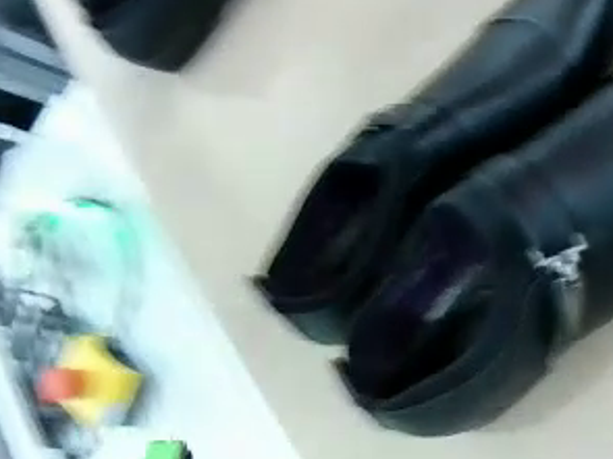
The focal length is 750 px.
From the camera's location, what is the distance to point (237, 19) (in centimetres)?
61.5

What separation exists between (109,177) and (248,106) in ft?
1.340

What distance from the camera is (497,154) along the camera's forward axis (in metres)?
0.335

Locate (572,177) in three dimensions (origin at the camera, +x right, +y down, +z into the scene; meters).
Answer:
(0.117, -0.024, 0.318)

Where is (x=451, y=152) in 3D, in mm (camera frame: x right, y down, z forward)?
(70, -38, 361)

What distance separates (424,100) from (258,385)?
0.242 m

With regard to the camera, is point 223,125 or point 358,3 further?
point 223,125

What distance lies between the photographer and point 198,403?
0.750 m

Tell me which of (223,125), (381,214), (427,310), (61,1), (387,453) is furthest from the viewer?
(61,1)

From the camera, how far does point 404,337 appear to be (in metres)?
0.347

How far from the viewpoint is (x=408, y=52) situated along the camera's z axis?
488mm

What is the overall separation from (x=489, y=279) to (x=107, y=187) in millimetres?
695

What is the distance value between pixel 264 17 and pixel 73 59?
30.6cm

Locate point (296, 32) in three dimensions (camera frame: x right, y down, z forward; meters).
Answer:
(-0.009, -0.150, 0.563)

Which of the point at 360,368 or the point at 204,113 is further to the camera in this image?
the point at 204,113

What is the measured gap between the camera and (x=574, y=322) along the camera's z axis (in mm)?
323

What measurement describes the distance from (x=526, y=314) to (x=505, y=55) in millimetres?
144

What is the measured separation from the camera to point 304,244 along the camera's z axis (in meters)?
0.396

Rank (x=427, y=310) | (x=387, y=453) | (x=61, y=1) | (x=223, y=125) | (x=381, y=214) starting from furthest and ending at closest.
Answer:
(x=61, y=1)
(x=223, y=125)
(x=387, y=453)
(x=381, y=214)
(x=427, y=310)

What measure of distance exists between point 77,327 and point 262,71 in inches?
19.12

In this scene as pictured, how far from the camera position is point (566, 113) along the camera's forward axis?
0.372m

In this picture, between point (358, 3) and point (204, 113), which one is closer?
point (358, 3)

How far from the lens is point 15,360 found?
3.174ft
